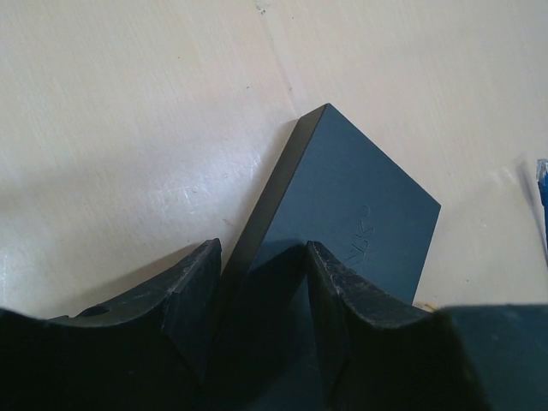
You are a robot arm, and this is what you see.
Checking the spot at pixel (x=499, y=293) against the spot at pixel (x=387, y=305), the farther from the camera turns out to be the spot at pixel (x=499, y=293).
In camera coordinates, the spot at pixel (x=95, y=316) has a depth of 7cm.
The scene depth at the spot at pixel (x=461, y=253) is 25cm.
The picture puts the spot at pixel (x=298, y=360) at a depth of 14cm.
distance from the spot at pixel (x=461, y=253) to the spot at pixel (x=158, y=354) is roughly 24cm
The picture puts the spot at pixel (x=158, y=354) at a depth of 8cm.
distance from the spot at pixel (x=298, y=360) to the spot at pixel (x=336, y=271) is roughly 6cm
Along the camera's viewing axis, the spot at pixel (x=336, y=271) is 10cm out.
